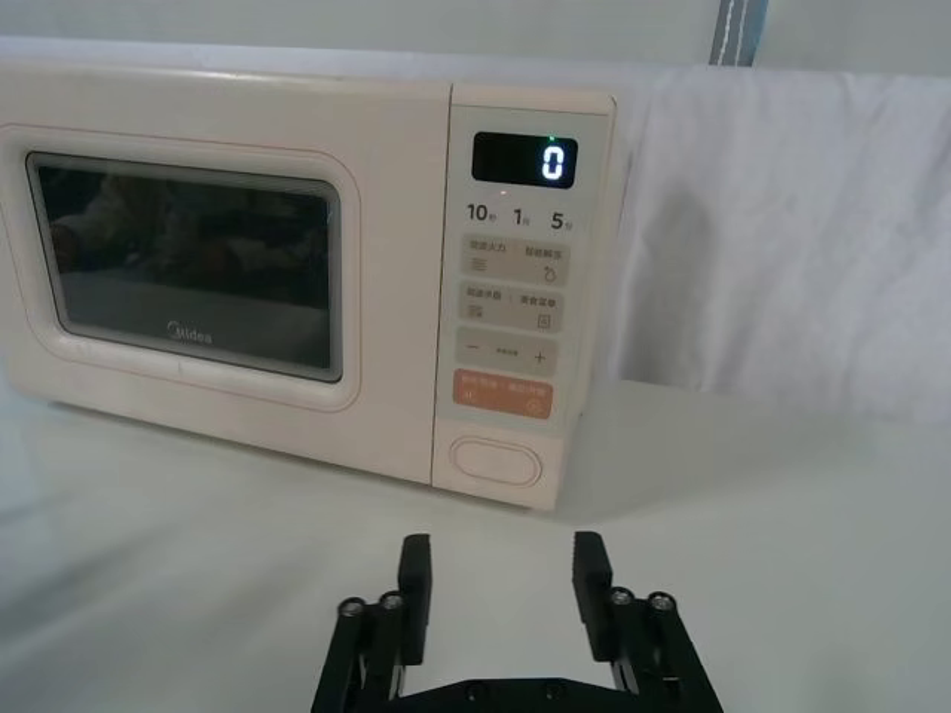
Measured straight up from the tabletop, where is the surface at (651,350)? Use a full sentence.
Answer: Measured up from the tabletop, the surface at (651,350) is at 0.0 in.
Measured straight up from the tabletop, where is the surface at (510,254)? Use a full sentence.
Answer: Measured up from the tabletop, the surface at (510,254) is at 6.7 in.
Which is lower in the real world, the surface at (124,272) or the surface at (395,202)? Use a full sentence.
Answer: The one that's lower is the surface at (124,272).
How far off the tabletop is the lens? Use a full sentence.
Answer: The camera is 9.5 in above the tabletop.
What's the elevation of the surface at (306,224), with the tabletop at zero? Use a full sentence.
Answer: The surface at (306,224) is 6.7 in above the tabletop.
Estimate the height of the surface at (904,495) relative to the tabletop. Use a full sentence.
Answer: Relative to the tabletop, the height of the surface at (904,495) is 0.0 in.
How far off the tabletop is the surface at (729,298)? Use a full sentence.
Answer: Relative to the tabletop, the height of the surface at (729,298) is 2.9 in.
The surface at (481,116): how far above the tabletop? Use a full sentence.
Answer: Relative to the tabletop, the height of the surface at (481,116) is 9.3 in.
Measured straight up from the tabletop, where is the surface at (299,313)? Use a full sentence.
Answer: Measured up from the tabletop, the surface at (299,313) is at 4.5 in.
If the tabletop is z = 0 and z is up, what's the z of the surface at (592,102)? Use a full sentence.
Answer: The surface at (592,102) is 9.7 in above the tabletop.
